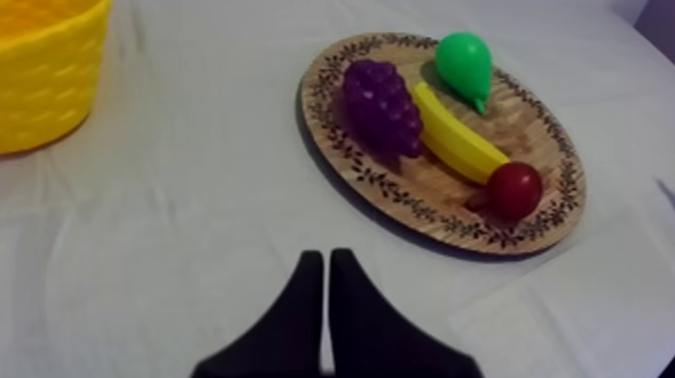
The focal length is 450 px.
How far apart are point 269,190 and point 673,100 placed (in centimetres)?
78.5

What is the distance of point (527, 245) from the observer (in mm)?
359

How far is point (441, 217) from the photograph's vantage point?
36.8 centimetres

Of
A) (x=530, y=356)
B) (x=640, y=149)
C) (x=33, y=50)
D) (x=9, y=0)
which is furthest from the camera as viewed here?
(x=640, y=149)

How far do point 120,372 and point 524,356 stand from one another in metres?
0.284

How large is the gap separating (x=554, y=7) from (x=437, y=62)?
0.564 meters

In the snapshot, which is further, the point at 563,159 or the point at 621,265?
the point at 563,159

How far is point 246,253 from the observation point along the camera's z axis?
319 mm

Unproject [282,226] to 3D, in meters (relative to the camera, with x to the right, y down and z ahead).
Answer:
(-0.042, 0.029, 0.341)

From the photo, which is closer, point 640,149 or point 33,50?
point 33,50

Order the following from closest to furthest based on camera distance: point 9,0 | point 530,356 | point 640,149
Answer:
point 530,356, point 9,0, point 640,149

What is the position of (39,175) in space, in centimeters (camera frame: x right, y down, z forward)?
(-25.5, -1.1, 31.8)

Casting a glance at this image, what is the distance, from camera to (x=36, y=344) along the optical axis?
0.232 meters

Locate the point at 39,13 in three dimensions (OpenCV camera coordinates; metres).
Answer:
(-0.338, -0.201, 0.392)

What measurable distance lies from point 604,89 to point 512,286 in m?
0.455

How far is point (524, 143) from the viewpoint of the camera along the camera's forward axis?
0.452 m

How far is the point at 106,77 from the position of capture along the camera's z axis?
0.415 meters

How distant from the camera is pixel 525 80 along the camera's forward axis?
0.565 metres

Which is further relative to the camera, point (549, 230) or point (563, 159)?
point (563, 159)

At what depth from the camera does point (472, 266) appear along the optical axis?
346mm

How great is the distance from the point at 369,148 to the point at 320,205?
0.270 ft

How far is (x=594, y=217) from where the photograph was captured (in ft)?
1.350

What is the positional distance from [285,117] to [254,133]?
39 millimetres
